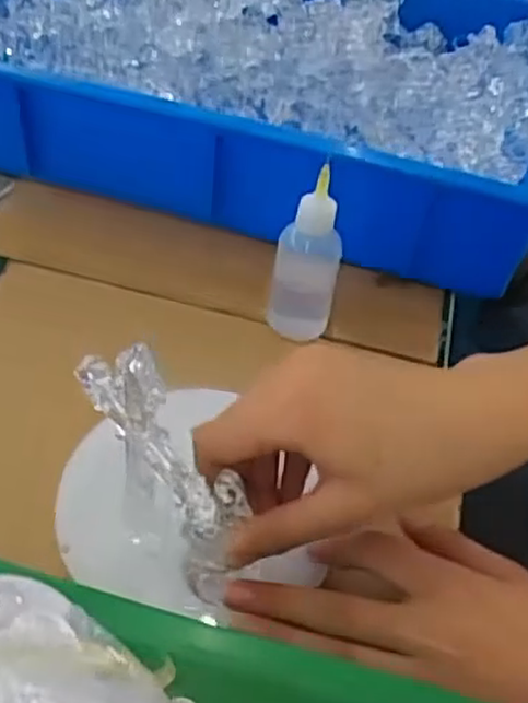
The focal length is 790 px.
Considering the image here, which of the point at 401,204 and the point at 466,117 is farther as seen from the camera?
the point at 466,117

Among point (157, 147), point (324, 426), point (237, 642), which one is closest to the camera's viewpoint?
point (237, 642)

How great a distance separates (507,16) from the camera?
1.905ft

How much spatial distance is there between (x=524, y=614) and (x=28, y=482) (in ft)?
0.848

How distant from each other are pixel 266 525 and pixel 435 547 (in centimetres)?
8.0

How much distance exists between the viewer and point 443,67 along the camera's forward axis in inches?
21.96

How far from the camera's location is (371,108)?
0.551 meters

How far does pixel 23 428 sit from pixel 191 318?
4.41 inches

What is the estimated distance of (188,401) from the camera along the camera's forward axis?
0.410 m

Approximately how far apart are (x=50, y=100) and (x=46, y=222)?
8.1cm

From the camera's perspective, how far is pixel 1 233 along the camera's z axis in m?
0.499

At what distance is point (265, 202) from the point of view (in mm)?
486

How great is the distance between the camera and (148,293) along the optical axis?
0.471 metres

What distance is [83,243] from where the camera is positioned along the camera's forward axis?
0.504 metres

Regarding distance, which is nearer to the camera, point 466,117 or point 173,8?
point 466,117

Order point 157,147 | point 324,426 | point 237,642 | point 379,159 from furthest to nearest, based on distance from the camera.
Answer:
point 157,147 → point 379,159 → point 324,426 → point 237,642

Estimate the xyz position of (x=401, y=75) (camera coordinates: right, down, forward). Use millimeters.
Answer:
(98, -196, 551)

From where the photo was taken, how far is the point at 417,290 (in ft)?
1.631

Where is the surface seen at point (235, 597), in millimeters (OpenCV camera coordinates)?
(-12, 102, 333)

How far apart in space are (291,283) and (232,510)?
0.163 meters

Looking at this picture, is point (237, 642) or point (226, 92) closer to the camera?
point (237, 642)

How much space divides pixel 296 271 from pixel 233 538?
17.5cm

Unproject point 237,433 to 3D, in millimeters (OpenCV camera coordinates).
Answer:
(-10, 31, 302)
